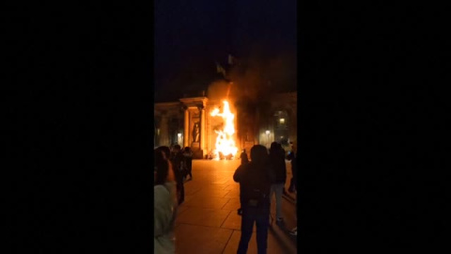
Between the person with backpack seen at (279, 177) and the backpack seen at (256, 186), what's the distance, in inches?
48.7
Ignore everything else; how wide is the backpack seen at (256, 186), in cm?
38.6
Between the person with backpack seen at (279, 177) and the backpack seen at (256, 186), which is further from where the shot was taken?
person with backpack
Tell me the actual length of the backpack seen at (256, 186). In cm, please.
61.6
